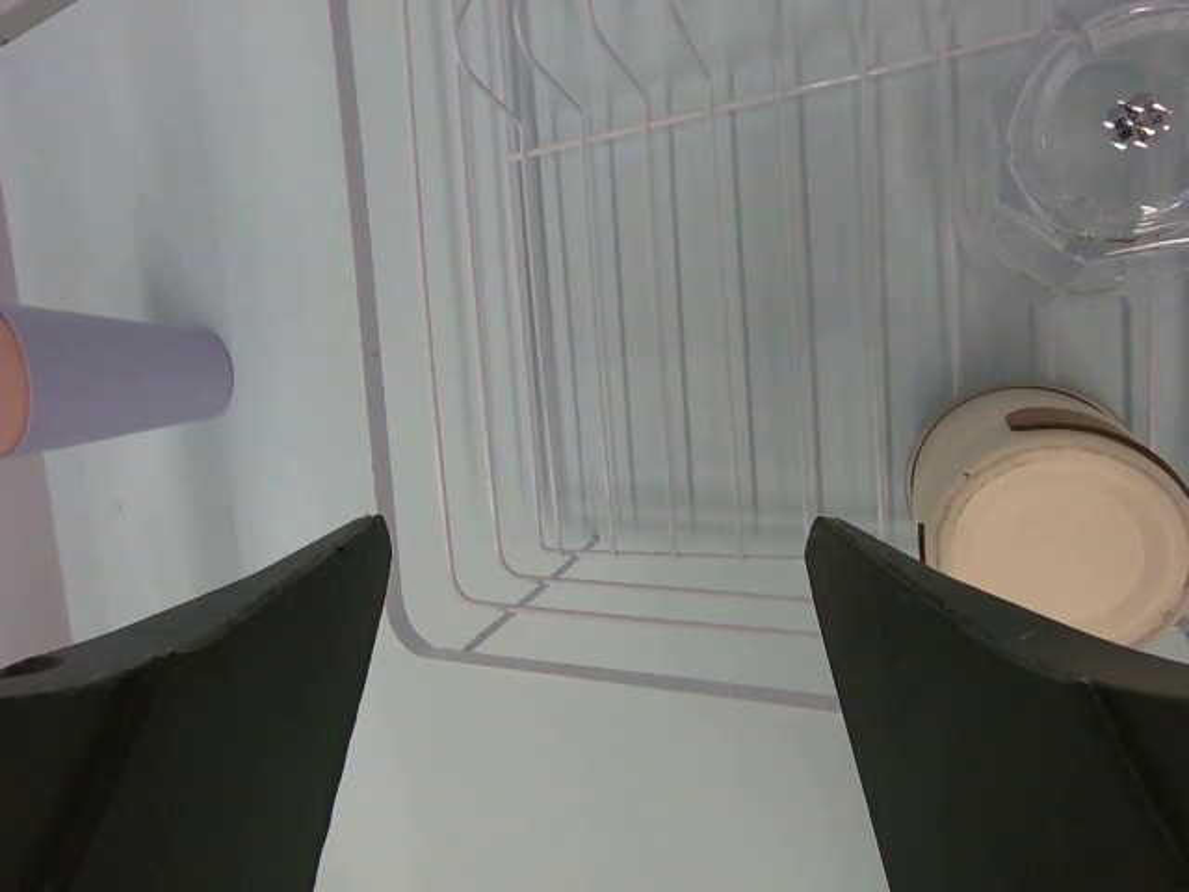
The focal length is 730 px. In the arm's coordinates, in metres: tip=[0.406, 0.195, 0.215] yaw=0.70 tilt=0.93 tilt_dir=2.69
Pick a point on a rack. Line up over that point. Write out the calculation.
Rack: pixel (614, 372)
Going straight down, the gripper lands at: (817, 462)
Offset right in the image ≈ -0.098 m
Offset up in the image ≈ 0.042 m
Image right, in the arm's axes = (cos(yaw), sin(yaw)) = (cos(0.70), sin(0.70)) = (0.765, 0.644)
Image up, in the arm's axes = (-sin(yaw), cos(yaw)) = (-0.644, 0.765)
Move = offset right · image right + offset up · image up = -0.098 · (0.765, 0.644) + 0.042 · (-0.644, 0.765) = (-0.102, -0.031) m
Goal = tip + move = (0.406, 0.195) + (-0.102, -0.031) = (0.304, 0.164) m
Distance to move = √((-0.102)² + (-0.031)²) = 0.107 m
Lined up to begin with (within 0.02 m)? 0.107 ≥ 0.02, so no
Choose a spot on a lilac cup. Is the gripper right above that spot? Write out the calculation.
Lilac cup: pixel (112, 381)
Going straight down, the gripper lands at: (817, 462)
Offset right in the image ≈ -0.376 m
Offset up in the image ≈ 0.041 m
Image right, in the arm's axes = (cos(yaw), sin(yaw)) = (cos(0.70), sin(0.70)) = (0.765, 0.644)
Image up, in the arm's axes = (-sin(yaw), cos(yaw)) = (-0.644, 0.765)
Move = offset right · image right + offset up · image up = -0.376 · (0.765, 0.644) + 0.041 · (-0.644, 0.765) = (-0.314, -0.211) m
Goal = tip + move = (0.406, 0.195) + (-0.314, -0.211) = (0.092, -0.016) m
Distance to move = √((-0.314)² + (-0.211)²) = 0.378 m
Lined up (within 0.02 m)? 0.378 ≥ 0.02, so no
